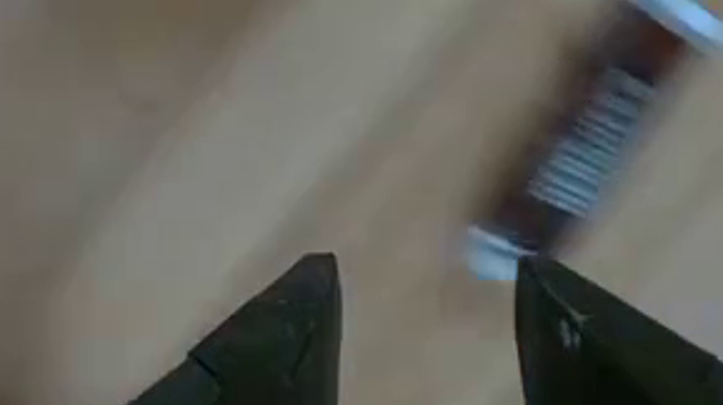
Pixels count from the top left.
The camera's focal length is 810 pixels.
How far from the camera would you say the single brown-wrapped candy at (596,133) is?
Answer: 19.9 cm
Camera-wise, the point at (514,43) or the point at (574,331), which is closer?
Answer: The point at (574,331)
Distance from camera: which is greater, the point at (103,336) or the point at (576,346)?
Answer: The point at (103,336)
Please report the distance between the lens and the point at (196,278).
Answer: 18.3 cm
